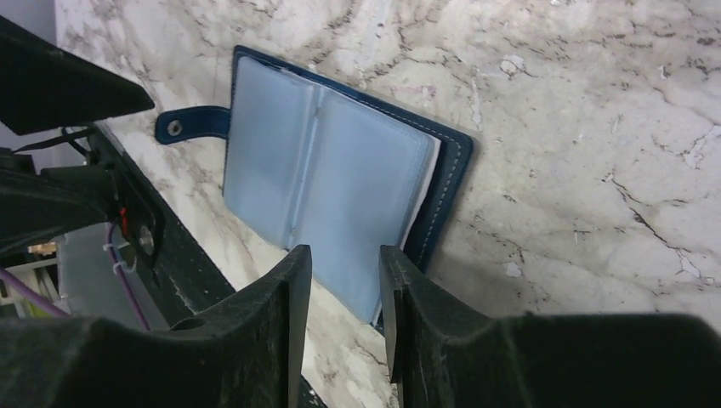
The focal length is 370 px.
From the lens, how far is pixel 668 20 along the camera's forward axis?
99mm

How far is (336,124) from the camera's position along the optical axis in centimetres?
17.3

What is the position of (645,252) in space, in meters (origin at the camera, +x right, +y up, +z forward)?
(0.086, -0.014, 0.111)

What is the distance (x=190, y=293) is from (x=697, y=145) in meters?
0.354

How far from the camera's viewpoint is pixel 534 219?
0.130 m

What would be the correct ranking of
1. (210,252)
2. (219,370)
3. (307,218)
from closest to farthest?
(219,370) < (307,218) < (210,252)

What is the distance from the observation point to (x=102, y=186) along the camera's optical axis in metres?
0.372

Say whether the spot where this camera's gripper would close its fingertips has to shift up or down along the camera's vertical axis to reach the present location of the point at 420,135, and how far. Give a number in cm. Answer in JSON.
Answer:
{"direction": "up", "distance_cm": 4.5}

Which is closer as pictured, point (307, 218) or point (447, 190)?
point (447, 190)

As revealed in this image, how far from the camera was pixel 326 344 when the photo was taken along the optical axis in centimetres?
21.8

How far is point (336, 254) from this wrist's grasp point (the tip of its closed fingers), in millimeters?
40

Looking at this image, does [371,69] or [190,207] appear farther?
[190,207]

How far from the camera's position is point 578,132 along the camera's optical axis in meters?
0.117

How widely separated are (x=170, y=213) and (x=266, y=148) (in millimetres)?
181

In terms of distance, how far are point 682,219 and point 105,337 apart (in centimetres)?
13.5

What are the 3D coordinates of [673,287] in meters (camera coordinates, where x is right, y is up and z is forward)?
(0.092, -0.024, 0.108)

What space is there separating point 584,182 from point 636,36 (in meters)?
0.044

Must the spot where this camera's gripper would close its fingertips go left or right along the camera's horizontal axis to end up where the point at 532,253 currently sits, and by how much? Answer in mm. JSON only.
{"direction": "right", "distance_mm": 68}

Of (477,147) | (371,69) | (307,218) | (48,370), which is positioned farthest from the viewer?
(307,218)

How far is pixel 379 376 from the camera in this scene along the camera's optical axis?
0.194 meters

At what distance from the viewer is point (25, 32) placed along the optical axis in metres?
0.152

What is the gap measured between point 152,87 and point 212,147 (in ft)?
0.353

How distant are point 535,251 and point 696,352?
10.5 centimetres

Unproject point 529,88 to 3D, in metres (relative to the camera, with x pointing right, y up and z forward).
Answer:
(0.056, 0.040, 0.124)

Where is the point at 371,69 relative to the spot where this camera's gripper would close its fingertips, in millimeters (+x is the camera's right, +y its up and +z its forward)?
(10, 80, 16)

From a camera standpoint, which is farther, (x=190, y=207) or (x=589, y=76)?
(x=190, y=207)

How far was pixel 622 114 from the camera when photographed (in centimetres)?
10.9
